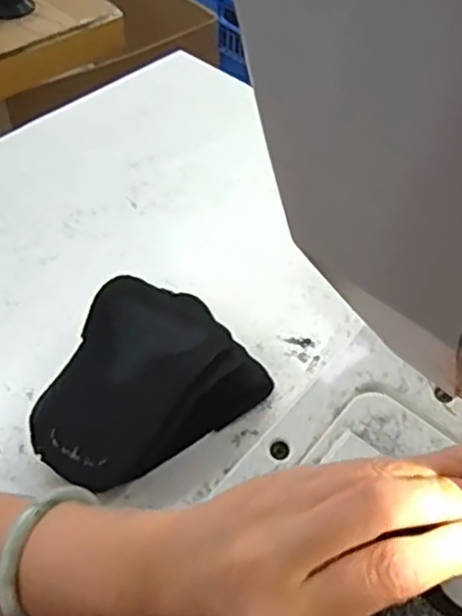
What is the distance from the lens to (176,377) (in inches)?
17.01

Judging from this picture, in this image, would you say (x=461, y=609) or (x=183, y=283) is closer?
(x=461, y=609)

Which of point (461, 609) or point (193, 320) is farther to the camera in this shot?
point (193, 320)

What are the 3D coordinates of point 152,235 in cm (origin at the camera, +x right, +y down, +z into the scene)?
(-6.7, -6.4, 57.0)

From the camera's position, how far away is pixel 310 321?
0.520 m

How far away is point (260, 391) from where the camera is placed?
1.541 feet

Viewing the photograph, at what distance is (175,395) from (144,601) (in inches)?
6.23

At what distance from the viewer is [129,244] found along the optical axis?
56.3 cm

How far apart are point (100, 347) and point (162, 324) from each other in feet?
0.146

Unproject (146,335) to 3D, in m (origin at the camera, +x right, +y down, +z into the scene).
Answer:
(-0.055, 0.016, 0.450)

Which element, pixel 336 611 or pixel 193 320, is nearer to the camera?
pixel 336 611

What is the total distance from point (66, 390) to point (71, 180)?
23.3cm

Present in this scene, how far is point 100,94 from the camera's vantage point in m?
0.684

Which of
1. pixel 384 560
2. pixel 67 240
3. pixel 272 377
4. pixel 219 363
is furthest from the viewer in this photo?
pixel 67 240

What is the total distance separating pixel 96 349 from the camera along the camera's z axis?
18.00 inches

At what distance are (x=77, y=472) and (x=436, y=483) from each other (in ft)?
0.808

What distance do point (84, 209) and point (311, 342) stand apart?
23.1cm

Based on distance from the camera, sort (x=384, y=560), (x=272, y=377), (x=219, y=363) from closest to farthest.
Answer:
(x=384, y=560)
(x=219, y=363)
(x=272, y=377)

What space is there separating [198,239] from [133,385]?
0.175 m

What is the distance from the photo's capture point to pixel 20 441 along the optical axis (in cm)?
45.4

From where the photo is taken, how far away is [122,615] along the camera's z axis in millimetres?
288

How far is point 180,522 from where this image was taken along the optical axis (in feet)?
0.925

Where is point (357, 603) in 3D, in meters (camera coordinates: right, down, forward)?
(0.038, 0.087, 0.214)
